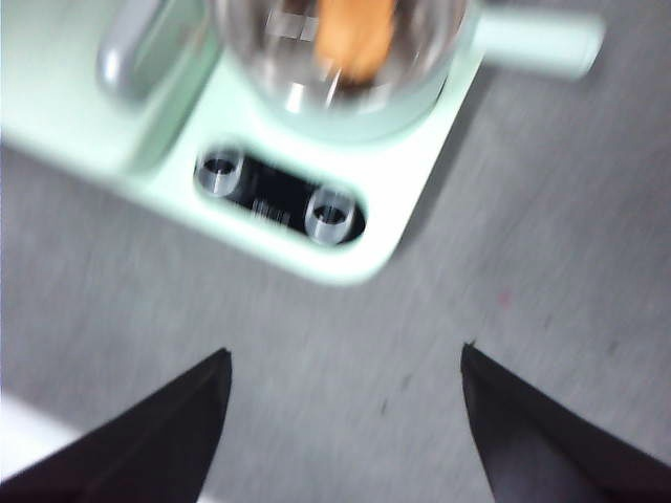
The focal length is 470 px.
Say the depth of the table near (524, 263). No need to be exact.
=> 39 centimeters
How far would I have to move to get from point (623, 320) to the table near (524, 263) in a straight line? No need to be exact.
=> 9 centimeters
please estimate depth for point (554, 331)
No need to be exact.
=> 38 centimeters
Estimate the distance between the camera and point (314, 140). No need to be exact.
=> 34 centimeters
I'm trying to figure out if point (177, 431) or point (211, 148) is closer to the camera. Which?
=> point (177, 431)
